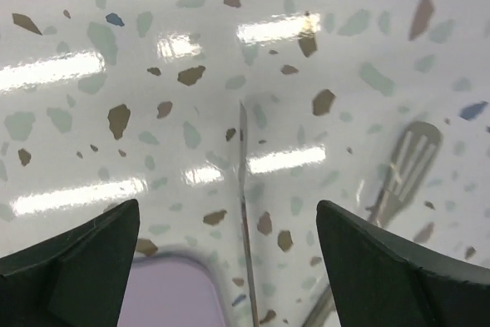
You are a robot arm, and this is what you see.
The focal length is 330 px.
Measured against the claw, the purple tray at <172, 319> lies left.
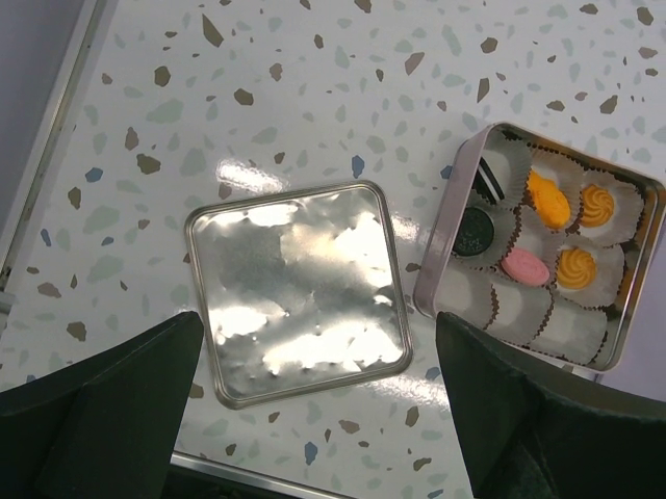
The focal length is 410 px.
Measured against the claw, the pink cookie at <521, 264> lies right.
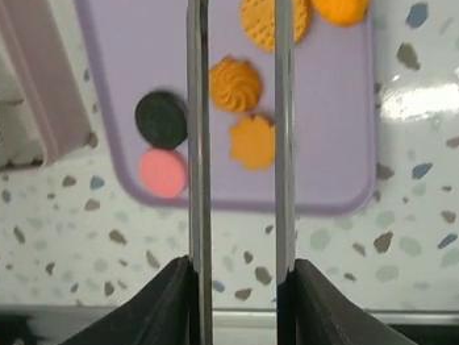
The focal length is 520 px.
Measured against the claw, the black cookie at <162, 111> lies left.
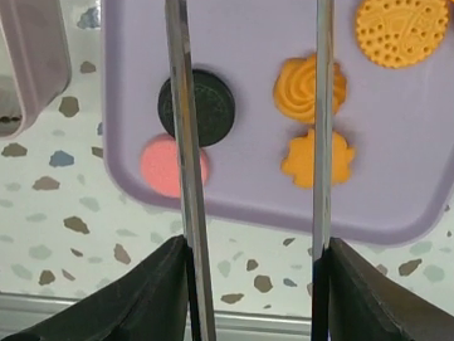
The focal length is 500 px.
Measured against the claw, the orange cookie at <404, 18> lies right.
